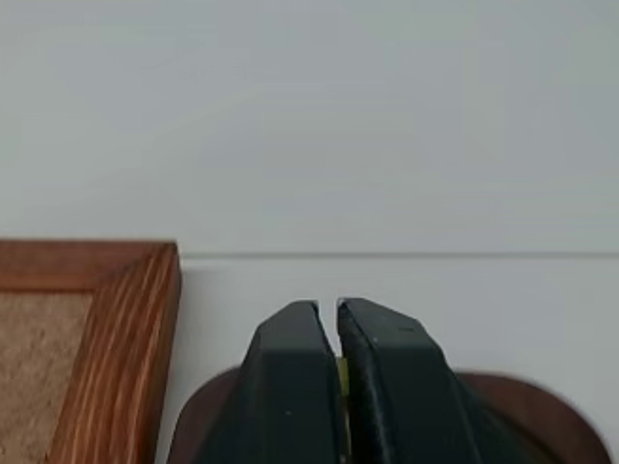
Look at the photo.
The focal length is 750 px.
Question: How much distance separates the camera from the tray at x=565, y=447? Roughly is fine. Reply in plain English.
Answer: The range from the camera to the tray at x=565, y=447 is 0.16 meters.

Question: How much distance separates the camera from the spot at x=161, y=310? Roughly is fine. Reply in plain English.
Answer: The range from the camera to the spot at x=161, y=310 is 0.18 meters.

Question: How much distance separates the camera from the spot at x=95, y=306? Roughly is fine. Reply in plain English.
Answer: The range from the camera to the spot at x=95, y=306 is 0.18 meters.

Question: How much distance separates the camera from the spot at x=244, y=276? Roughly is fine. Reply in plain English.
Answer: The range from the camera to the spot at x=244, y=276 is 0.21 meters.

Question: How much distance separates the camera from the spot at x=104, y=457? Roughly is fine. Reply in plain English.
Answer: The range from the camera to the spot at x=104, y=457 is 0.15 meters.

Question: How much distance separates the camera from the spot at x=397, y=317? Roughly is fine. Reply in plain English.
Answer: The range from the camera to the spot at x=397, y=317 is 0.09 meters.

